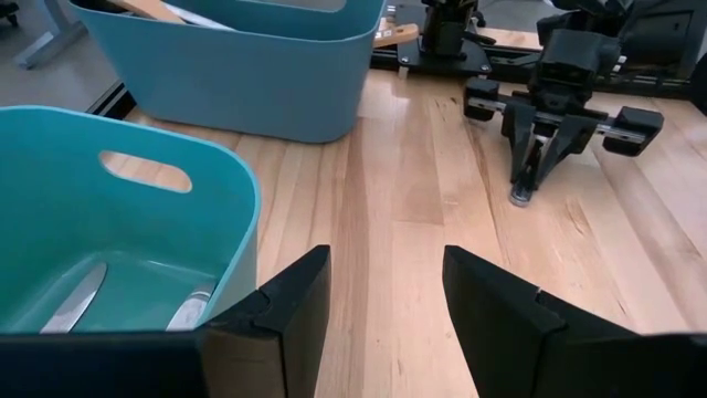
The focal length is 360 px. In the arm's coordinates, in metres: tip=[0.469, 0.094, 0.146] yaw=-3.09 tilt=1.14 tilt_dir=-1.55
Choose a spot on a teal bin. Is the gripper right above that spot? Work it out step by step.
Teal bin: pixel (266, 79)
Spot straight below the gripper: below the picture
Gap right in the picture ≈ -0.085 m
Gap up in the picture ≈ 0.232 m
Picture right, in the arm's axes = (cos(yaw), sin(yaw)) = (cos(-3.09), sin(-3.09)) = (-0.999, -0.052)
Picture up, in the arm's axes = (-sin(yaw), cos(yaw)) = (0.052, -0.999)
Move = gap right · picture right + gap up · picture up = -0.085 · (-0.999, -0.052) + 0.232 · (0.052, -0.999) = (0.097, -0.227) m
Target = tip + move = (0.469, 0.094) + (0.097, -0.227) = (0.566, -0.133) m
Distance to move = √(0.097² + (-0.227)²) = 0.247 m
Lined up (within 0.02 m)? 0.247 ≥ 0.02, so no
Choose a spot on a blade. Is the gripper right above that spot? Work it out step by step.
Blade: pixel (72, 309)
Spot straight below the gripper: below the picture
Gap right in the picture ≈ -0.192 m
Gap up in the picture ≈ 0.054 m
Picture right, in the arm's axes = (cos(yaw), sin(yaw)) = (cos(-3.09), sin(-3.09)) = (-0.999, -0.052)
Picture up, in the arm's axes = (-sin(yaw), cos(yaw)) = (0.052, -0.999)
Move = gap right · picture right + gap up · picture up = -0.192 · (-0.999, -0.052) + 0.054 · (0.052, -0.999) = (0.195, -0.044) m
Target = tip + move = (0.469, 0.094) + (0.195, -0.044) = (0.664, 0.050) m
Distance to move = √(0.195² + (-0.044)²) = 0.200 m
Lined up (within 0.02 m)? 0.200 ≥ 0.02, so no
